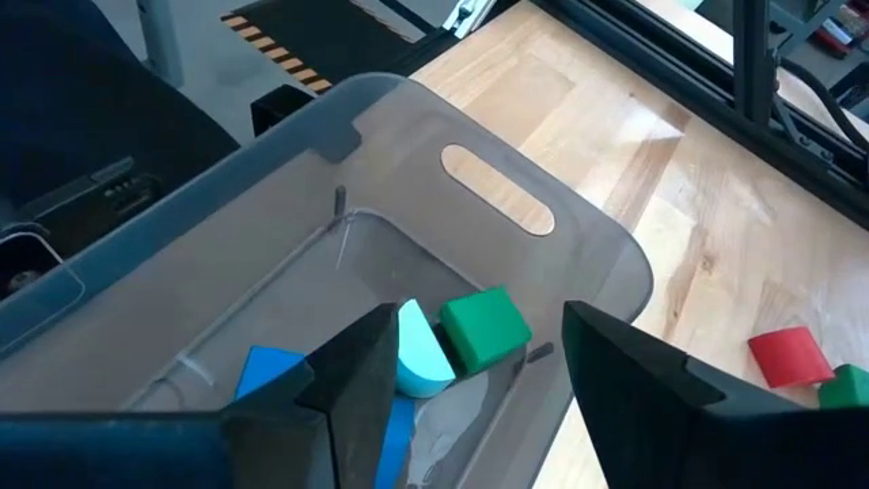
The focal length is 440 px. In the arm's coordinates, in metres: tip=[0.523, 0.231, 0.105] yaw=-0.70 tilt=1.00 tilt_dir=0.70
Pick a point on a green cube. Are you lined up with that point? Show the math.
Green cube: pixel (485, 326)
Going straight down, the gripper lands at: (416, 405)
Gap right in the picture ≈ 0.028 m
Gap up in the picture ≈ 0.034 m
Picture right, in the arm's axes = (cos(yaw), sin(yaw)) = (cos(-0.70), sin(-0.70)) = (0.765, -0.644)
Picture up, in the arm's axes = (-sin(yaw), cos(yaw)) = (0.644, 0.765)
Move = gap right × picture right + gap up × picture up = 0.028 × (0.765, -0.644) + 0.034 × (0.644, 0.765) = (0.043, 0.008) m
Target = tip + move = (0.523, 0.231) + (0.043, 0.008) = (0.566, 0.239) m
Distance to move = √(0.043² + 0.008²) = 0.044 m
Lined up (within 0.02 m)? 0.044 ≥ 0.02, so no
